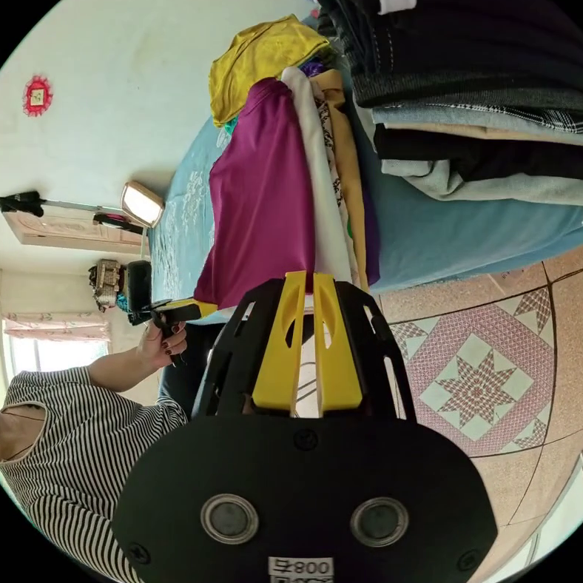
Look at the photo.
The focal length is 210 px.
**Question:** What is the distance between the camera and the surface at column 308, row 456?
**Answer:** Approx. 4.3 centimetres.

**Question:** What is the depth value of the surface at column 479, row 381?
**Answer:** Approx. 56.5 centimetres.

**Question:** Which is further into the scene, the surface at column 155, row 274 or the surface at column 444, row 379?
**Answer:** The surface at column 155, row 274.

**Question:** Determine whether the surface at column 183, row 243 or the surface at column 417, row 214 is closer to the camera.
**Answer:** The surface at column 417, row 214.

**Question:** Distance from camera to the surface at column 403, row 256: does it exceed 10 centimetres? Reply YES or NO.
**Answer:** YES.

